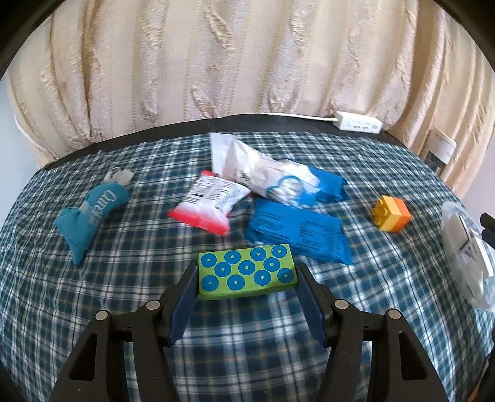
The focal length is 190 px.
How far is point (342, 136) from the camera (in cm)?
38.3
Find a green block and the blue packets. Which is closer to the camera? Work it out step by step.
Green block: pixel (247, 276), depth ≈ 11.1 cm
Blue packets: pixel (298, 236), depth ≈ 16.1 cm
Comparison: 11.1 < 16.1
Answer: green block
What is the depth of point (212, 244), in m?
0.174
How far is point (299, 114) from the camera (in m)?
0.419
